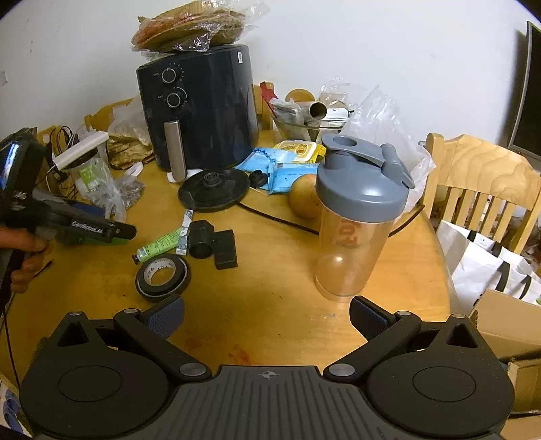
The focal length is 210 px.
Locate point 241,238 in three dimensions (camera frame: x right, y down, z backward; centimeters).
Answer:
(-3.4, 1.4, -28.1)

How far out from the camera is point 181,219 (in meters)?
0.296

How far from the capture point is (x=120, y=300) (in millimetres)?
214

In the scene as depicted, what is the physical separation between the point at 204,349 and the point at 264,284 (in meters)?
0.101

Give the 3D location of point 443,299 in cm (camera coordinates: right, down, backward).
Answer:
(23.3, 9.4, -19.6)

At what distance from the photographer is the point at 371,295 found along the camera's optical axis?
22.0cm

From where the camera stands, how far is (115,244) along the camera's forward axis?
0.272 meters

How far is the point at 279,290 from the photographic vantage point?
232mm

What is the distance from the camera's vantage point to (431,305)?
196 millimetres

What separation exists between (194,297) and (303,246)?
14.7 centimetres

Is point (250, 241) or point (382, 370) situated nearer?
point (382, 370)

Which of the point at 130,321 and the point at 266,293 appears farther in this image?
the point at 266,293

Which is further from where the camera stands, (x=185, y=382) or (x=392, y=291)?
(x=392, y=291)

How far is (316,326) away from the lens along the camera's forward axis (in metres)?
0.204

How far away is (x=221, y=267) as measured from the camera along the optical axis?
0.815ft

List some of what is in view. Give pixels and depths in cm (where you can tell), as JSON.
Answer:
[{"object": "lidded shaker bottle", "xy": [358, 227]}, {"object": "cluttered round wooden table", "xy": [271, 325], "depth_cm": 20.7}, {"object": "tube", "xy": [159, 244], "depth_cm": 25.5}]

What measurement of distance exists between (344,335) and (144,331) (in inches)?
7.76

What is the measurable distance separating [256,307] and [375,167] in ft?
0.589
